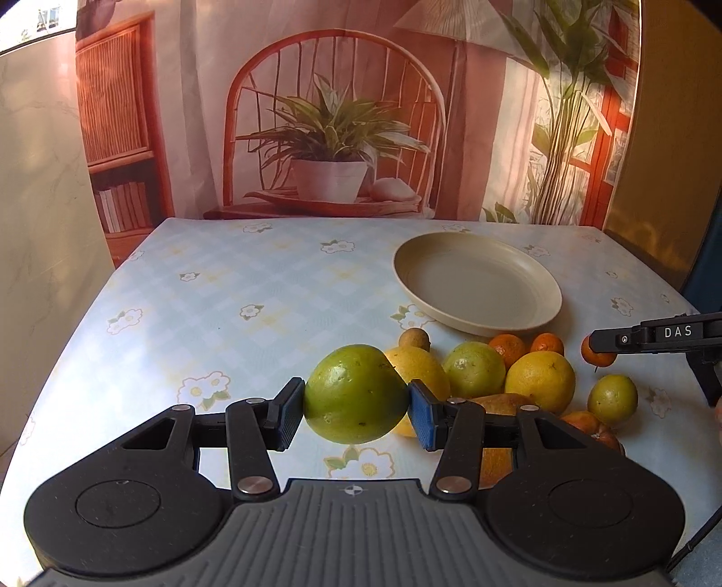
Could you figure out which of the cream plate seen at (x=479, y=288) and the large green fruit seen at (x=357, y=393) is farther away? Answer: cream plate
Can you measure the spot at pixel (x=618, y=322) to the printed backdrop seen at (x=334, y=112), in cm? Answer: 55.4
Determine the distance from the cream plate seen at (x=479, y=288) to the spot at pixel (x=304, y=133). Give it in cm. Answer: 41.1
checking depth order, the spot at pixel (x=546, y=202) or the printed backdrop seen at (x=334, y=112) nearer the camera? Answer: printed backdrop seen at (x=334, y=112)
In terms of distance from the camera, does the spot at pixel (x=196, y=81) exceed the spot at pixel (x=407, y=332)? Answer: Yep.
